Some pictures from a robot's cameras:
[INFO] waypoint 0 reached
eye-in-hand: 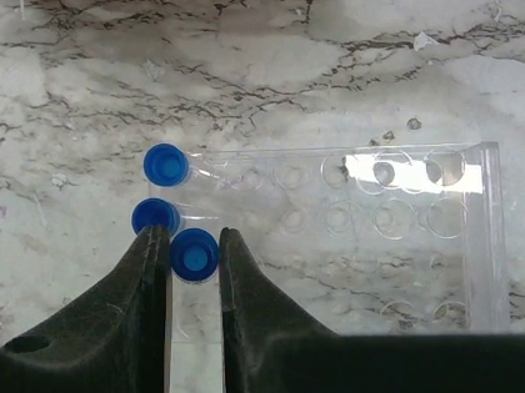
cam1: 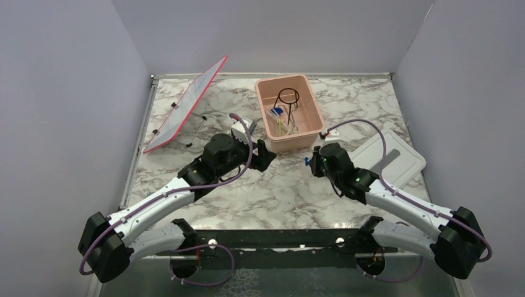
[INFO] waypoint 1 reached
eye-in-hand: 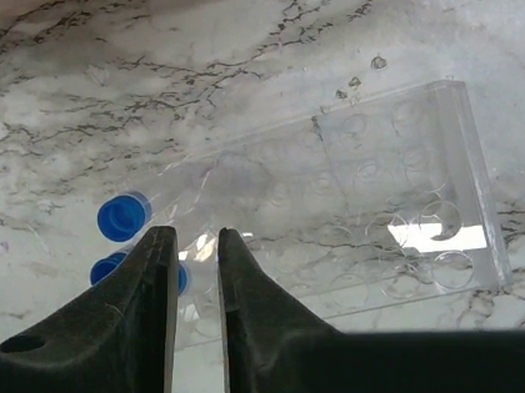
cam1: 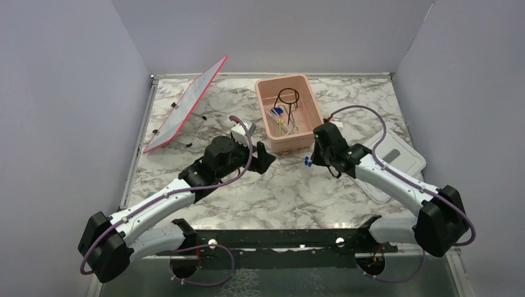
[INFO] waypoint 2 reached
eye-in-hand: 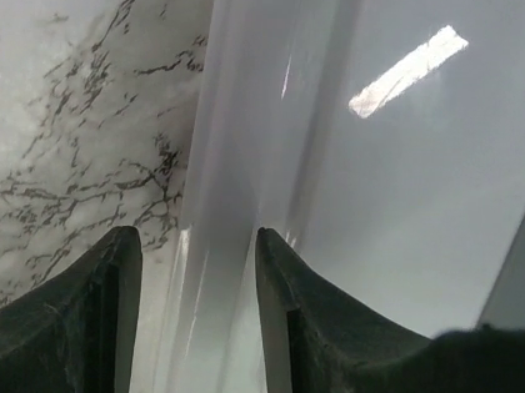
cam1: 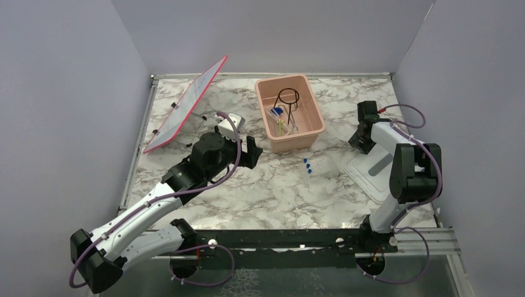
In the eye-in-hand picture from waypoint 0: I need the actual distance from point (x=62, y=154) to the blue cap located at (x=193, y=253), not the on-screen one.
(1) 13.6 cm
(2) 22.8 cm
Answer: (1) 13.6 cm
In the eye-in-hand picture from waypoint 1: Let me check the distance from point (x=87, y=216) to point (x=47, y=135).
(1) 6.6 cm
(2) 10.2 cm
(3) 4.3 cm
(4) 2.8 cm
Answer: (3) 4.3 cm
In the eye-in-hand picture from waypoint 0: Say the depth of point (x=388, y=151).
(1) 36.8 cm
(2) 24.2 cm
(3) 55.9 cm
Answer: (2) 24.2 cm
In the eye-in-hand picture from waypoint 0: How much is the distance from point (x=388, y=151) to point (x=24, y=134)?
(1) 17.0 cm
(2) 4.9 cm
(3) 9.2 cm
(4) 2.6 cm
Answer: (1) 17.0 cm
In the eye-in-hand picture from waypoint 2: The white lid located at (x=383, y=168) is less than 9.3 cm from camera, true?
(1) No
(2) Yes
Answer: (1) No
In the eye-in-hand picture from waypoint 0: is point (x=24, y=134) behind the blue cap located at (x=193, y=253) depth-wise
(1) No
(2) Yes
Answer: (2) Yes
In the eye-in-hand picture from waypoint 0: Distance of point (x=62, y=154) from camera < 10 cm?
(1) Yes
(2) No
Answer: (2) No
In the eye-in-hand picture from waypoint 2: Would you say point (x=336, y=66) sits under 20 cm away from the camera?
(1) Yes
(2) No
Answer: (1) Yes
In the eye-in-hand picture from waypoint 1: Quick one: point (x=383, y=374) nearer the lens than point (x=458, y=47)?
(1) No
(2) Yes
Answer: (2) Yes
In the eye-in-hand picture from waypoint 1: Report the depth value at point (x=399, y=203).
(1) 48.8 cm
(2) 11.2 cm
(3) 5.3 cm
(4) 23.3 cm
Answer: (4) 23.3 cm
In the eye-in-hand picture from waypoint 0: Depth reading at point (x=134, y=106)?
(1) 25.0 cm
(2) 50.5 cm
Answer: (1) 25.0 cm
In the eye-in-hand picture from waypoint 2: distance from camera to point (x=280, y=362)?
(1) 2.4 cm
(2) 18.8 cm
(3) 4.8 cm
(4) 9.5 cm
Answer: (4) 9.5 cm
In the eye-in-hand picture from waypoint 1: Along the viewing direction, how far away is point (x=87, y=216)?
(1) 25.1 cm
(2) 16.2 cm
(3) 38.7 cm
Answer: (1) 25.1 cm
